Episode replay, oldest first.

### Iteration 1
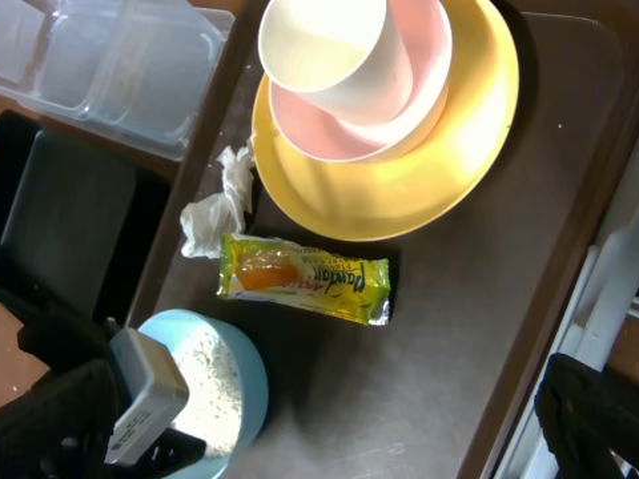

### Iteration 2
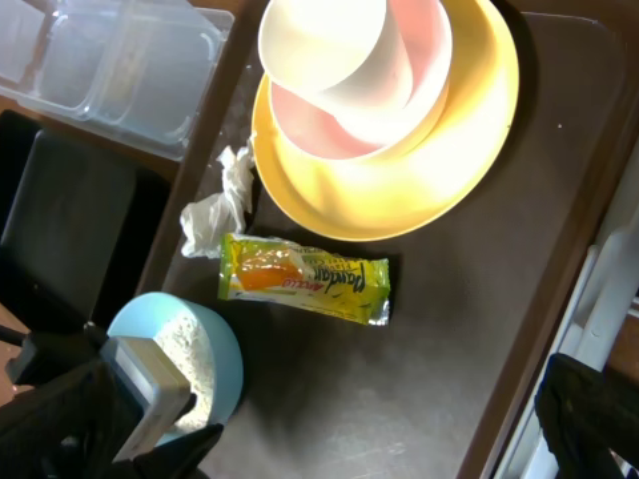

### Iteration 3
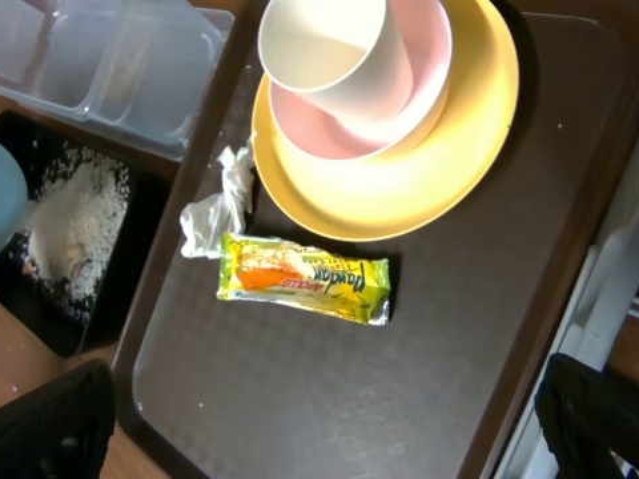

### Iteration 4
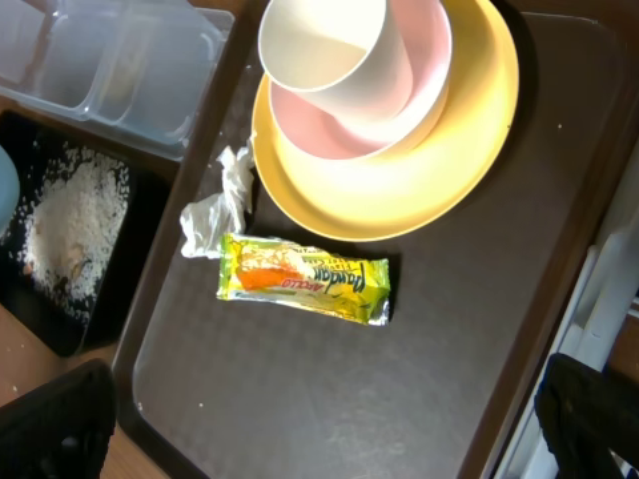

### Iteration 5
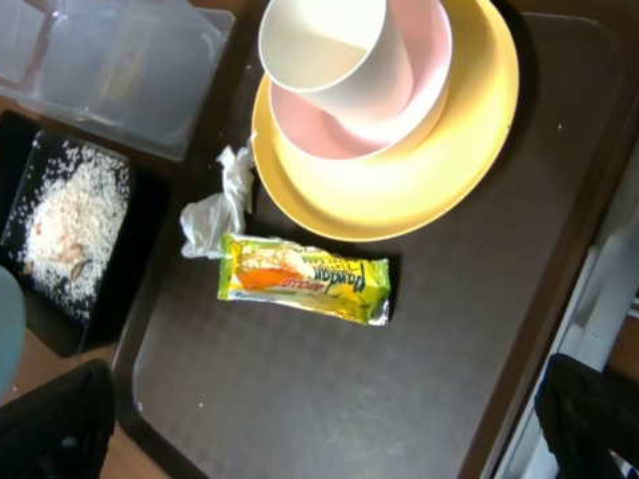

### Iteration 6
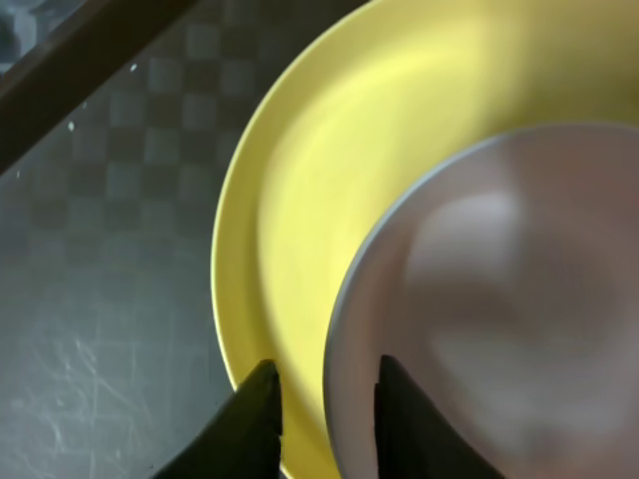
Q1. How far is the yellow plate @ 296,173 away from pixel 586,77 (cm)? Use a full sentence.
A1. Taking depth into account, the yellow plate @ 296,173 and pixel 586,77 are 10.3 centimeters apart.

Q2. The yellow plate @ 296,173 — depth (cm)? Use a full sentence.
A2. The distance between the lens and the yellow plate @ 296,173 is 14.3 centimeters.

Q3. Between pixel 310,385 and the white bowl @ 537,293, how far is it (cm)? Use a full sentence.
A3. The 3D distance between the white bowl @ 537,293 and pixel 310,385 comes to 7.7 centimeters.

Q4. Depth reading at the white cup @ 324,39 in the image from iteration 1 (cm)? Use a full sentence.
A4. The camera's distance to the white cup @ 324,39 in the image from iteration 1 comes out to 23.2 centimeters.

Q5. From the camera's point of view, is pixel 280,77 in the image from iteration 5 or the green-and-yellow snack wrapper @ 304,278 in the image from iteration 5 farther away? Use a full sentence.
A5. Of the green-and-yellow snack wrapper @ 304,278 in the image from iteration 5 and pixel 280,77 in the image from iteration 5, the camera is farther from the green-and-yellow snack wrapper @ 304,278 in the image from iteration 5.

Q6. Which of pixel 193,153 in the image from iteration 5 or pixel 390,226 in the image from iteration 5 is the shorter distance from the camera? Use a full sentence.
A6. Out of pixel 193,153 in the image from iteration 5 and pixel 390,226 in the image from iteration 5, closest to the camera is pixel 390,226 in the image from iteration 5.

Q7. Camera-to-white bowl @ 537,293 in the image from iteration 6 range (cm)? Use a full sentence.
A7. From where the picture was taken, the white bowl @ 537,293 in the image from iteration 6 is about 12.5 centimeters away.

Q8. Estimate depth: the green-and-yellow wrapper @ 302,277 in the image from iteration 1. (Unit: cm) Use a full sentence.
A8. The green-and-yellow wrapper @ 302,277 in the image from iteration 1 is at a depth of 30.5 centimeters.

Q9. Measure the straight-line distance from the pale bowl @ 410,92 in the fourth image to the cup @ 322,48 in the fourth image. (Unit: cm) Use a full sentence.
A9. distance from the pale bowl @ 410,92 in the fourth image to the cup @ 322,48 in the fourth image is roughly 5.8 centimeters

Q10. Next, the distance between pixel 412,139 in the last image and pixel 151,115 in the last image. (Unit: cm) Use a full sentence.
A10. distance from pixel 412,139 in the last image to pixel 151,115 in the last image is roughly 9.1 centimeters

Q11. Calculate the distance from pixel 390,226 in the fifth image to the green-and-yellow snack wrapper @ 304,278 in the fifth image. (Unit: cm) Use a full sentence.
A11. Going straight from pixel 390,226 in the fifth image to the green-and-yellow snack wrapper @ 304,278 in the fifth image covers 7.1 centimeters.

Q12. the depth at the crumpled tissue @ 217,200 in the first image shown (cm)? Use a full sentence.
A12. The crumpled tissue @ 217,200 in the first image shown sits 33.1 centimeters from the camera.

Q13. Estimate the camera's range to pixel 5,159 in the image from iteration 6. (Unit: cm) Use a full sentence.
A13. Relative to the camera, pixel 5,159 in the image from iteration 6 sits at a depth of 14.6 centimeters.

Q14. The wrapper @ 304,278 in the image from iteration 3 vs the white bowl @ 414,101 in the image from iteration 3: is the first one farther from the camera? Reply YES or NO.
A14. YES

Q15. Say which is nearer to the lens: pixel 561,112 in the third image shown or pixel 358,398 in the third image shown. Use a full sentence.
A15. Between pixel 561,112 in the third image shown and pixel 358,398 in the third image shown, the one that comes first in depth is pixel 561,112 in the third image shown.

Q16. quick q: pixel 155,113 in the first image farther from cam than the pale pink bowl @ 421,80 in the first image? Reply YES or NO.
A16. YES

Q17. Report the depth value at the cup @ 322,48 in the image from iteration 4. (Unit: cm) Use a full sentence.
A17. The cup @ 322,48 in the image from iteration 4 is at a depth of 23.1 centimeters.

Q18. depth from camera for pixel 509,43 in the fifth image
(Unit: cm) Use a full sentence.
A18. From where the picture was taken, pixel 509,43 in the fifth image is about 24.9 centimeters away.

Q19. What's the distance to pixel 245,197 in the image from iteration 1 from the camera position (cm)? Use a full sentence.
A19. Pixel 245,197 in the image from iteration 1 lies at roughly 33.5 centimeters from the camera.

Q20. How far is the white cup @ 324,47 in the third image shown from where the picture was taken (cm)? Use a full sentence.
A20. The scene depth at the white cup @ 324,47 in the third image shown is 23.1 centimeters.

